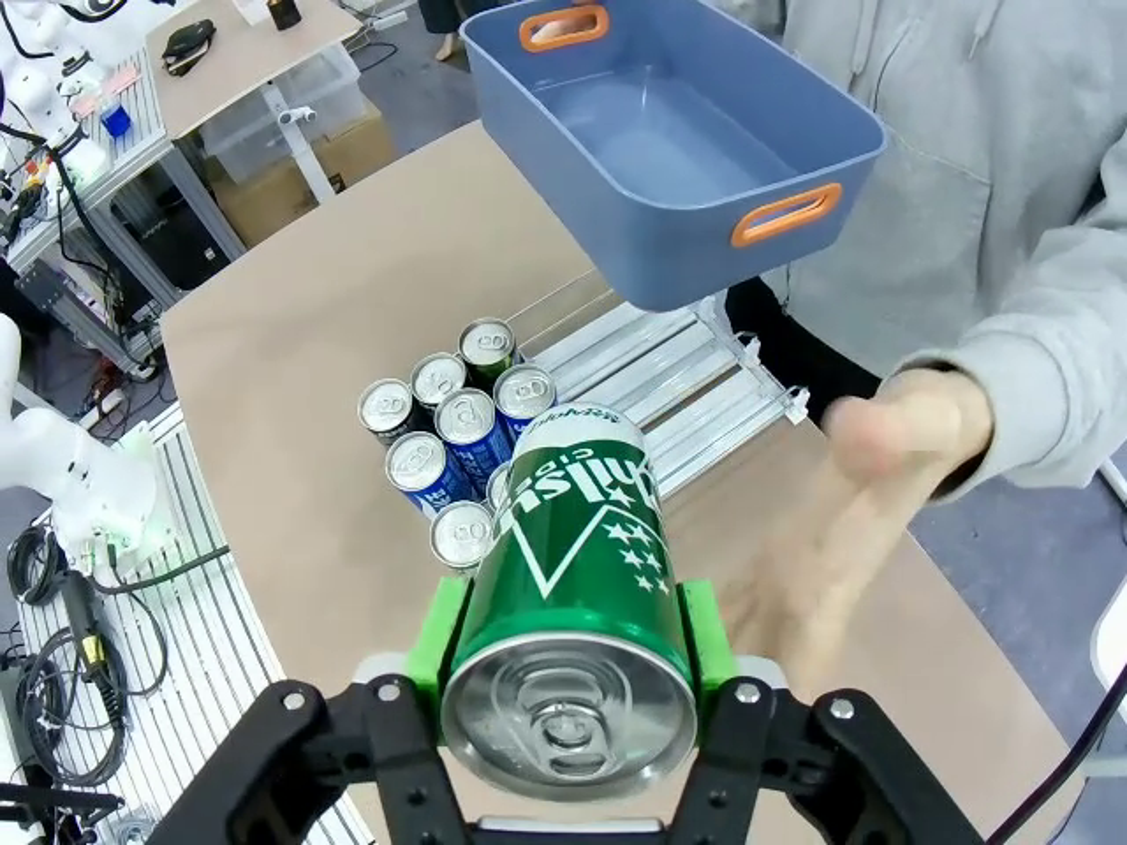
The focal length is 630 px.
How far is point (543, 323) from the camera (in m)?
0.714
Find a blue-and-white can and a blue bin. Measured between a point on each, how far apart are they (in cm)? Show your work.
Blue-and-white can: pixel (467, 423), depth ≈ 51.0 cm
Blue bin: pixel (698, 159), depth ≈ 42.3 cm
Gap across the image ≈ 25.9 cm
Depth gap = 51.0 - 42.3 = 8.7 cm
Distance = sqrt(gap across the image^2 + depth gap^2) = sqrt(25.9^2 + 8.7^2) = 27.3 cm
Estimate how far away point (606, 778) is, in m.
0.109
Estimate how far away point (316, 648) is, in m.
0.583
